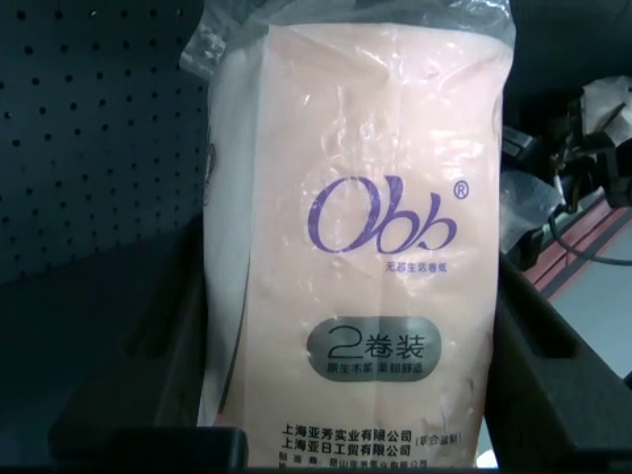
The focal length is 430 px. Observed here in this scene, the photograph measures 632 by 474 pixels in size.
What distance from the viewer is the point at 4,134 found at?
358 millimetres

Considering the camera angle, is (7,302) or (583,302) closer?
(7,302)

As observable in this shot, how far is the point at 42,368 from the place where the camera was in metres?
0.374

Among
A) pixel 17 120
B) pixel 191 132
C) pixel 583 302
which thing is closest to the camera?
pixel 17 120

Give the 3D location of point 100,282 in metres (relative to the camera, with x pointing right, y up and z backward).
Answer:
(-0.233, -0.049, -0.453)

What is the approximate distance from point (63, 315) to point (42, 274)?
60mm

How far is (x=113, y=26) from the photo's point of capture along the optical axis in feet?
1.209

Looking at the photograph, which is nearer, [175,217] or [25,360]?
[25,360]

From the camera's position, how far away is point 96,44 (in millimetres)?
367

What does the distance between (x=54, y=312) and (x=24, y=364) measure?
0.058m

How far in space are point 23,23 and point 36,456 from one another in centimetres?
33.8

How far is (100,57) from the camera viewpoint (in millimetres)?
375

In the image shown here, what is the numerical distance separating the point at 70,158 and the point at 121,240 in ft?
0.383

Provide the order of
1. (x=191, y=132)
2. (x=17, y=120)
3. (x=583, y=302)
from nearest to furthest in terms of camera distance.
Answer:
(x=17, y=120)
(x=191, y=132)
(x=583, y=302)

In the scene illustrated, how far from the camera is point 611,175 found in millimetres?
464

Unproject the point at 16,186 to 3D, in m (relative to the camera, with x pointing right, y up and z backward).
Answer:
(-0.279, 0.047, -0.386)

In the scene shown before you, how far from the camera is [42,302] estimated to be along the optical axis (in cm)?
41.8

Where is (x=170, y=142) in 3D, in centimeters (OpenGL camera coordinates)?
(-16.2, 10.5, -47.1)

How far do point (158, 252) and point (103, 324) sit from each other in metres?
0.112

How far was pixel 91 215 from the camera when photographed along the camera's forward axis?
17.77 inches

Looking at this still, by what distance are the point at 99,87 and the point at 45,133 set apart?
0.064 meters

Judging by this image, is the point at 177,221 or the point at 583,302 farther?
the point at 583,302

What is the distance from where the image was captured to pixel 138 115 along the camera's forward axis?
0.430 metres
